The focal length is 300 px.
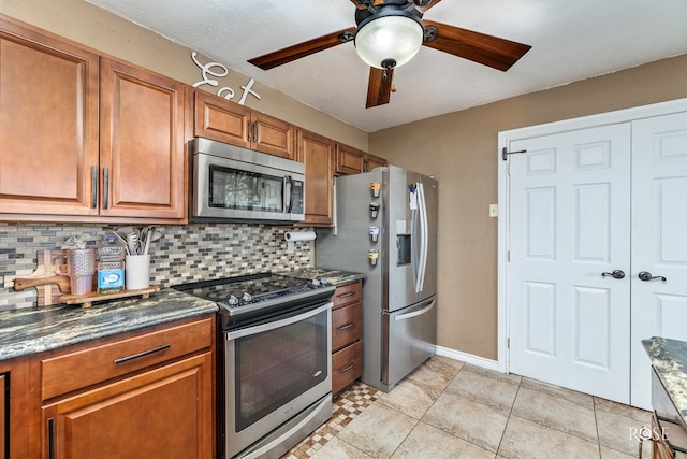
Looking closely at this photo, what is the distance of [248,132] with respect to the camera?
6.55 feet

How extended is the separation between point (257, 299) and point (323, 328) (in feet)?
1.96

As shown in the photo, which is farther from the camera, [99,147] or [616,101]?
[616,101]

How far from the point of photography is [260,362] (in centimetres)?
166

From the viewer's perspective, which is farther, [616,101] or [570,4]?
[616,101]

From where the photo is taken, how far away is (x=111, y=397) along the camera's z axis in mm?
1192

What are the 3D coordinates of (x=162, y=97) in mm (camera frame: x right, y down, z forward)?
(-961, -702, 1608)

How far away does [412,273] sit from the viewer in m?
2.62

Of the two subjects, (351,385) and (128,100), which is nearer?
(128,100)

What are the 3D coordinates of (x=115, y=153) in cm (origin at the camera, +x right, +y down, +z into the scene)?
(-109, -36, 144)

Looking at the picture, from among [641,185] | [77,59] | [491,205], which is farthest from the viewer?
[491,205]

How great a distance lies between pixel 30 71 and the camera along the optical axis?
1.22 metres

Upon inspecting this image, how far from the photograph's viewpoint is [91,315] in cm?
130

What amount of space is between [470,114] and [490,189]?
2.48 ft

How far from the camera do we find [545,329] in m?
2.54

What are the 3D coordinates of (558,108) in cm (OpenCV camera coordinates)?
(176, -99, 247)

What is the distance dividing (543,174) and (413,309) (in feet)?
5.14

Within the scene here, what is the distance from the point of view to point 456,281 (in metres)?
2.97

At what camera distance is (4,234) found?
1387 millimetres

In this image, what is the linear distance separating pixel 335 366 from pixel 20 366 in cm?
169

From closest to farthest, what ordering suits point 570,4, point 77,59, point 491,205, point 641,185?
point 77,59
point 570,4
point 641,185
point 491,205

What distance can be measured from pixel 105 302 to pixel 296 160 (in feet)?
4.79

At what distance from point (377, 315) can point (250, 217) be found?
127 centimetres
